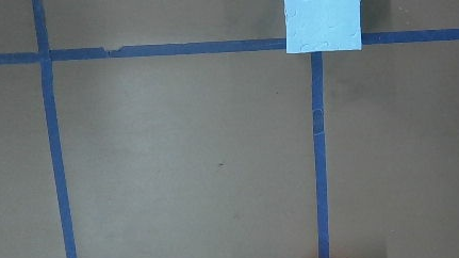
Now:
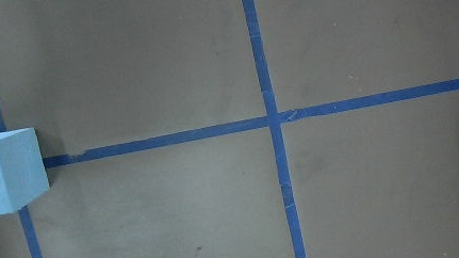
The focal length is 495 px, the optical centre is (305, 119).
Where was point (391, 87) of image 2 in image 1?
[439, 25]
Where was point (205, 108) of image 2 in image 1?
[248, 20]
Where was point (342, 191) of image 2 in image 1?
[373, 126]
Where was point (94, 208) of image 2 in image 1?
[121, 108]
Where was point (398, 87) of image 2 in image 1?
[447, 26]
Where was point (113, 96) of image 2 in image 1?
out of view
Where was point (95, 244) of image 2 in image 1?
[116, 145]
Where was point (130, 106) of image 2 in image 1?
[174, 7]
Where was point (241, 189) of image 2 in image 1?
[272, 109]
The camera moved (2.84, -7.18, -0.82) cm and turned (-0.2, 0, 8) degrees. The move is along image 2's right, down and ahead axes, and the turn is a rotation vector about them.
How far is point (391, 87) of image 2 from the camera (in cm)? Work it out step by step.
Match in image 1: (439, 25)
Lens distortion: small
Without the rotation = (439, 25) rotated by (0.2, 0, -8) degrees = (425, 5)
Disparity in y = 5 − 87 = -82 px
Pixels from centre = 5 − 119 = -114 px
Depth = (focal length × move down − pixels from centre × move ahead) / disparity = (495 × (-7.18) − (-114) × (-0.82)) / (-82) = (-3554.1 − 93.48) / (-82) = -3647.58 / (-82) = 44.5 cm
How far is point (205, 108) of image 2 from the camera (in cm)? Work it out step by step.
Match in image 1: (248, 20)
Lens distortion: small
Without the rotation = (248, 20) rotated by (0.2, 0, -8) degrees = (235, 27)
Disparity in y = 27 − 108 = -81 px
Pixels from centre = 27 − 119 = -92 px
Depth = (focal length × move down − pixels from centre × move ahead) / disparity = (495 × (-7.18) − (-92) × (-0.82)) / (-81) = (-3554.1 − 75.44) / (-81) = -3629.54 / (-81) = 44.8 cm
